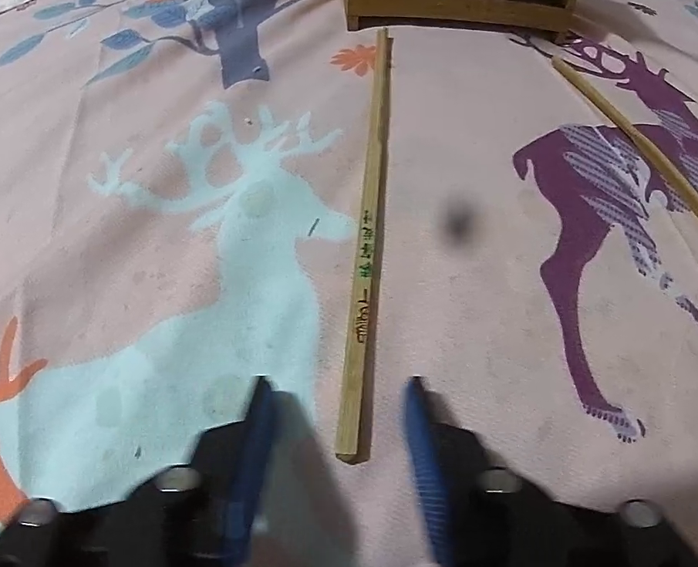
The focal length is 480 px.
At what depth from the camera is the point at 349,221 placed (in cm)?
16.1

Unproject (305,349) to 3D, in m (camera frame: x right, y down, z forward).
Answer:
(-0.013, 0.019, 0.135)

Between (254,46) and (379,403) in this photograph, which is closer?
(379,403)

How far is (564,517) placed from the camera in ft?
0.222

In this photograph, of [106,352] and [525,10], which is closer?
[106,352]

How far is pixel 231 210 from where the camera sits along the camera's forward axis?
162 millimetres

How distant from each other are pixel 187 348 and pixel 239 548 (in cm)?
7.5

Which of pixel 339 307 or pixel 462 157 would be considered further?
pixel 462 157

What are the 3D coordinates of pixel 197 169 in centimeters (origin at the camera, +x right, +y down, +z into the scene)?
(-5.8, -4.4, 17.2)

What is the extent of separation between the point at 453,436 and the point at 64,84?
25.3cm

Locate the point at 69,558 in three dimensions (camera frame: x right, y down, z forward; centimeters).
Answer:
(-4.8, 4.8, 6.1)

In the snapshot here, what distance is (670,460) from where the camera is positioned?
11.6 cm

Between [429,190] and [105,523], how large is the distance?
148 millimetres

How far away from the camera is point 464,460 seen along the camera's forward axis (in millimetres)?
89

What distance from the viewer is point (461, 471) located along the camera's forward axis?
3.37 inches

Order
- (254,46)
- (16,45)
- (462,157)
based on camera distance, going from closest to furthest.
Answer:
(462,157) < (254,46) < (16,45)

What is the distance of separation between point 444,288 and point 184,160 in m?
0.110

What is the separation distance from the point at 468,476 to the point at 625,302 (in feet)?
0.335

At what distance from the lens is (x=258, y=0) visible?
0.253 meters

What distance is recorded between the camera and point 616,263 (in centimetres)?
15.7

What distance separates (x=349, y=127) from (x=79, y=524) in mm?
169

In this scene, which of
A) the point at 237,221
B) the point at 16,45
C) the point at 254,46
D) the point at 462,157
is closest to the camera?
the point at 237,221

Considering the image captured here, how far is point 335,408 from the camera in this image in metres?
0.126
